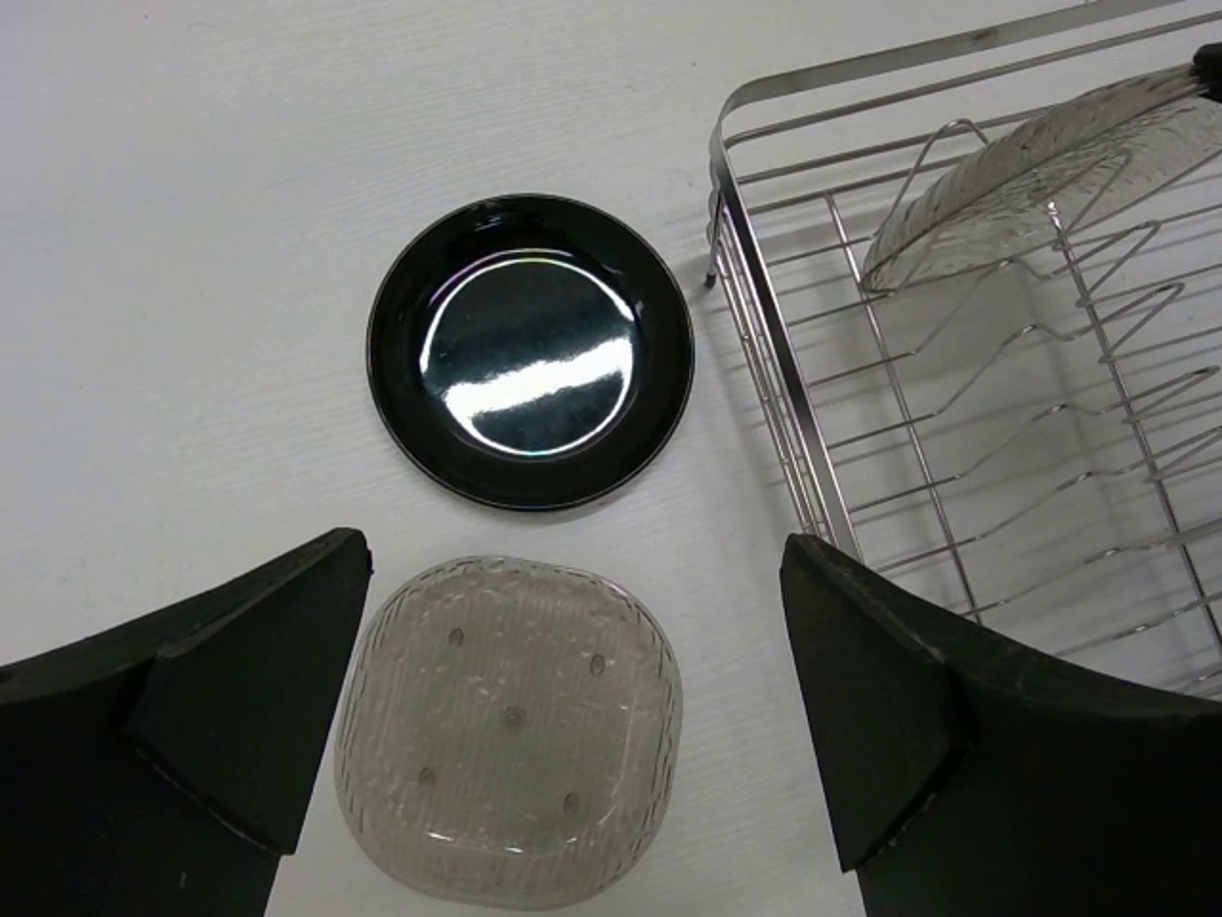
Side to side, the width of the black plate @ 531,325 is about 5.9 in.
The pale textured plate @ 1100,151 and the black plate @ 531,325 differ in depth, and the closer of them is the pale textured plate.
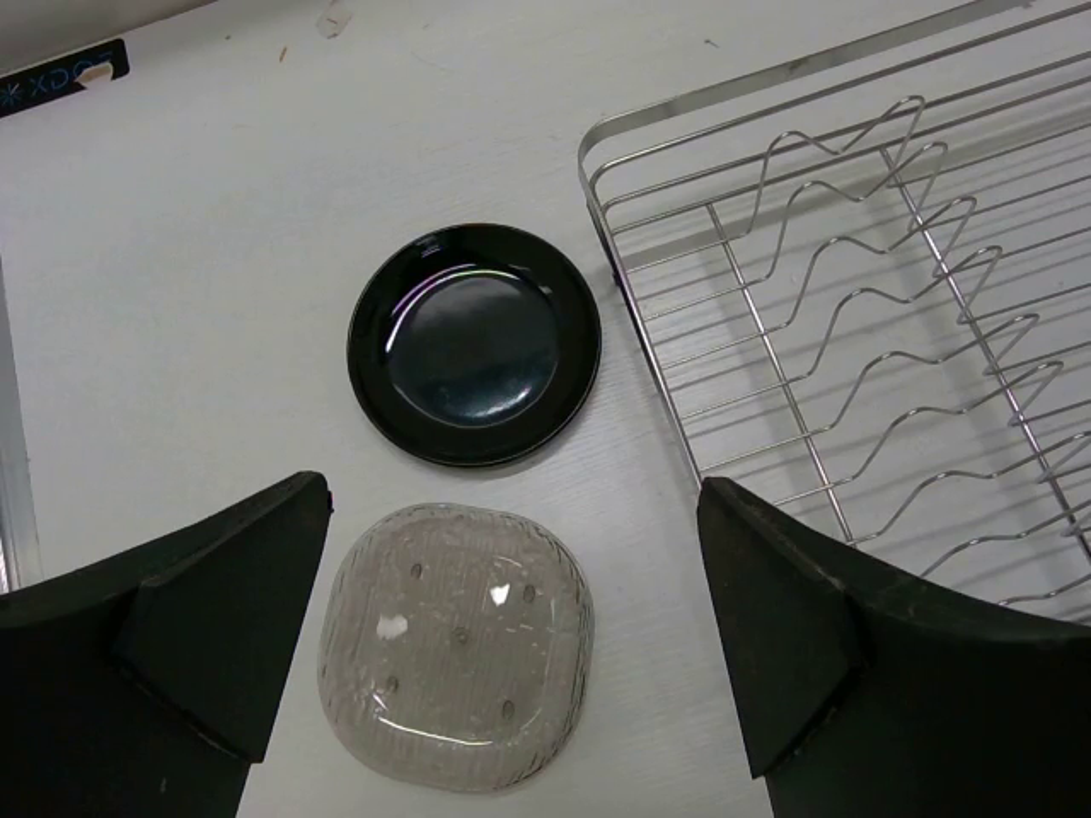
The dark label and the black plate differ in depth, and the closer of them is the black plate.
